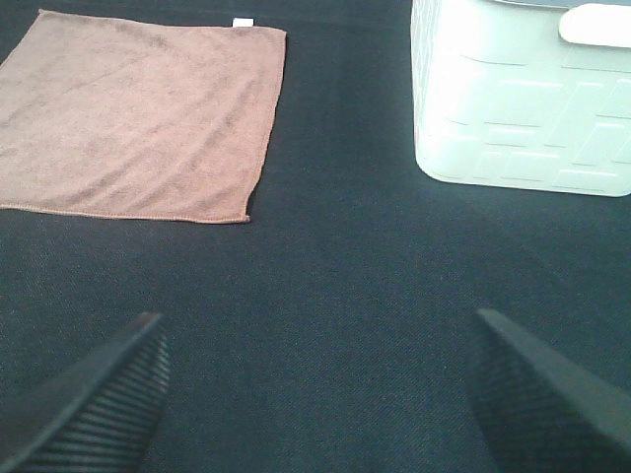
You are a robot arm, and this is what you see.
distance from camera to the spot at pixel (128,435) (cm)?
That's 9.6 centimeters.

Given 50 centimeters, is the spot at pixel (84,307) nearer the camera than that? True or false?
true

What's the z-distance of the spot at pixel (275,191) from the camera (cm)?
Estimated at 47.7 centimeters.

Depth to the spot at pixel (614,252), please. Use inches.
The camera is 17.2 inches from the spot at pixel (614,252).

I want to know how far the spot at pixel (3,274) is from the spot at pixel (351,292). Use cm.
I get 29.0 centimeters.

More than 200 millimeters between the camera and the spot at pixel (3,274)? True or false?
true

